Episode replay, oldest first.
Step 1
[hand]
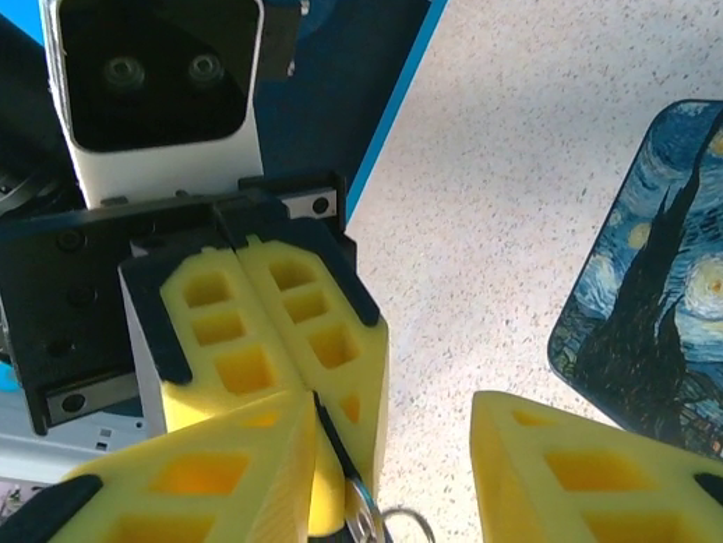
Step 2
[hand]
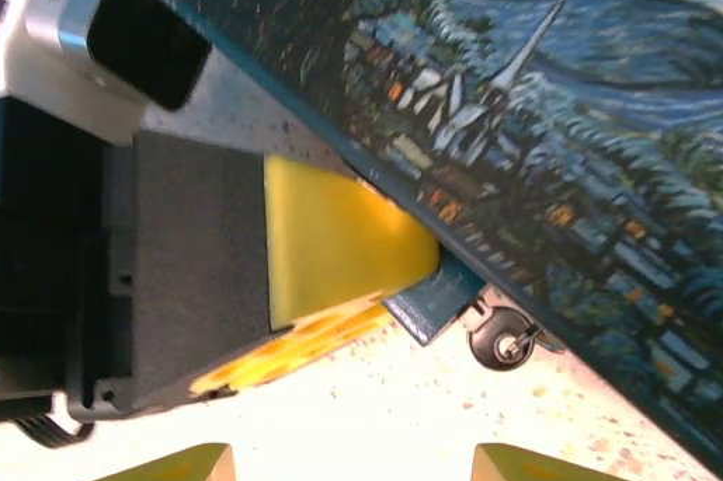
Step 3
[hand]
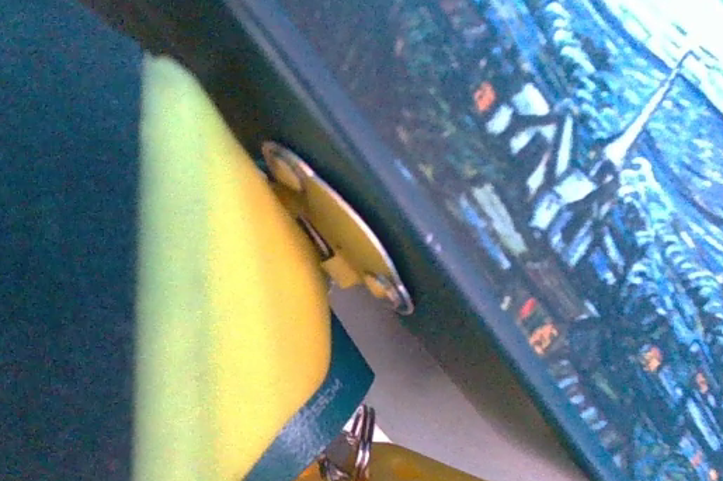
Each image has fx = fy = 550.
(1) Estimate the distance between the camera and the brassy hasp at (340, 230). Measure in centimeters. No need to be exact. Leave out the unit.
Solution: 6
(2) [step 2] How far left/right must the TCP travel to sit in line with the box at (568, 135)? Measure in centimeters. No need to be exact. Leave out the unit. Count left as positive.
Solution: -3
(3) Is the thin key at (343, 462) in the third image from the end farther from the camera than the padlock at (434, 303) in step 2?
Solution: No.
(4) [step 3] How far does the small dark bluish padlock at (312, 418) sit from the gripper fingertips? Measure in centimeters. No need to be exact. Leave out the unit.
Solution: 3
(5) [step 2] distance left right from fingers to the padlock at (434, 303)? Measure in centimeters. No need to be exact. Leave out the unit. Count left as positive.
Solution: -2
